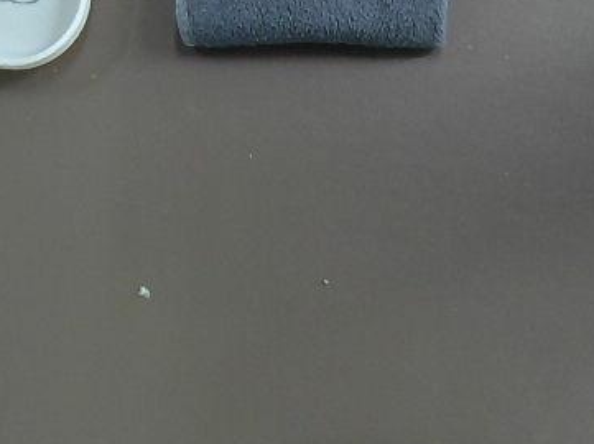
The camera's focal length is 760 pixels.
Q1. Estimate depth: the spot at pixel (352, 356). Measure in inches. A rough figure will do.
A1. 13

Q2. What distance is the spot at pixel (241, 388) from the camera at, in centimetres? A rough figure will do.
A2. 34

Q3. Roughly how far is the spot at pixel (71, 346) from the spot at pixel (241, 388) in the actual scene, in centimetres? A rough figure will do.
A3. 8

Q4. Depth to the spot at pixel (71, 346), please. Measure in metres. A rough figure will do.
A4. 0.35

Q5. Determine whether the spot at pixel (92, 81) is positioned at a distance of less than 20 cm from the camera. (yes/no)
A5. No

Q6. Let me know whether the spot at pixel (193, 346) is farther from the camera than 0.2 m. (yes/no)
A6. Yes

